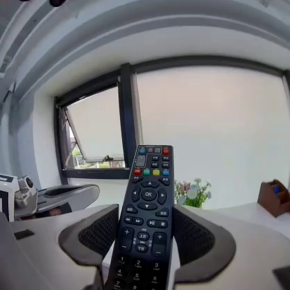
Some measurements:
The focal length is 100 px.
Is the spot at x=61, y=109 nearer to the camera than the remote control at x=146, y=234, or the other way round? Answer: the remote control at x=146, y=234
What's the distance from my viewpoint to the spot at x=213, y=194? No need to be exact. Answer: ~71 cm
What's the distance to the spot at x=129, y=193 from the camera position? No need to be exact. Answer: ~10 cm
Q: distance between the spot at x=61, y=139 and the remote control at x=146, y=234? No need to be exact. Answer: ~134 cm
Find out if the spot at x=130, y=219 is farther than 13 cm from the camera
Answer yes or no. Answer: no
